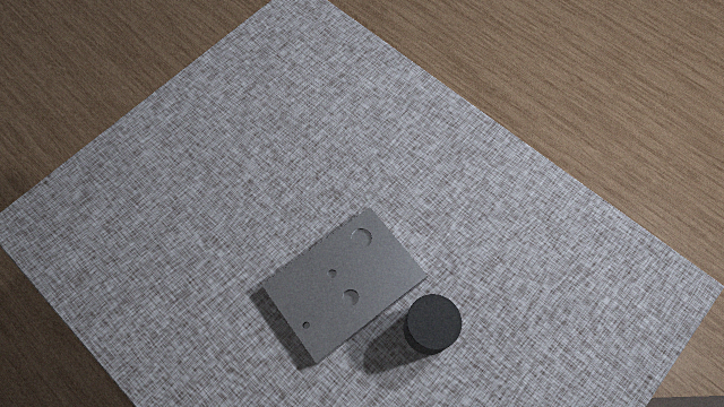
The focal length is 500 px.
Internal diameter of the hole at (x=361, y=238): 1.0in
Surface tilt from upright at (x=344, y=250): 90 deg
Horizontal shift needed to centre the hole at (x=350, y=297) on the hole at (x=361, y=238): 2.8in
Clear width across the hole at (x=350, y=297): 0.7in
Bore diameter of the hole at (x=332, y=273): 0.4in
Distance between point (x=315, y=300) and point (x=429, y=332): 5.3in
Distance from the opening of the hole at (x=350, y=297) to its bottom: 0.3in
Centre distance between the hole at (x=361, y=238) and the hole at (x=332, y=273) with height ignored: 2.1in
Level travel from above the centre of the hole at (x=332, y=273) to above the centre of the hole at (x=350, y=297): 1.4in
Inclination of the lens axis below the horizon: 68 deg
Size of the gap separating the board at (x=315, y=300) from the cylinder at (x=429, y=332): 0.6in
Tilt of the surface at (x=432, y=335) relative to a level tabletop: 0 deg
